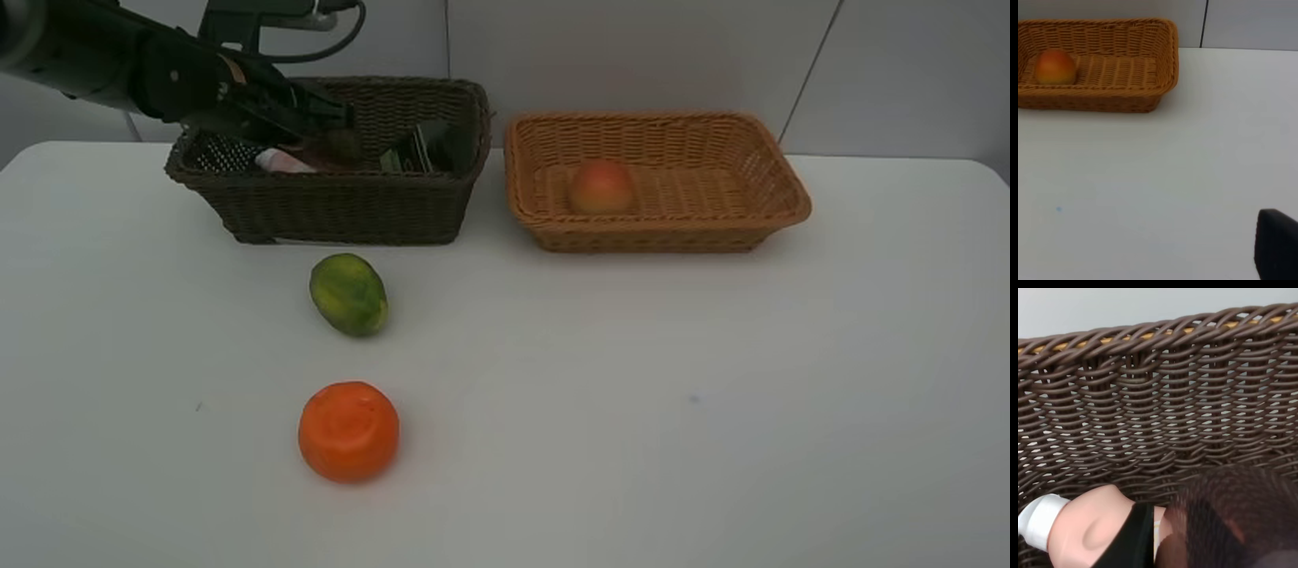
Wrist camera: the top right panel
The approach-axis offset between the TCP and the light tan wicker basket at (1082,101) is 0.425 metres.
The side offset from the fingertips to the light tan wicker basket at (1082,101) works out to 0.036 metres left.
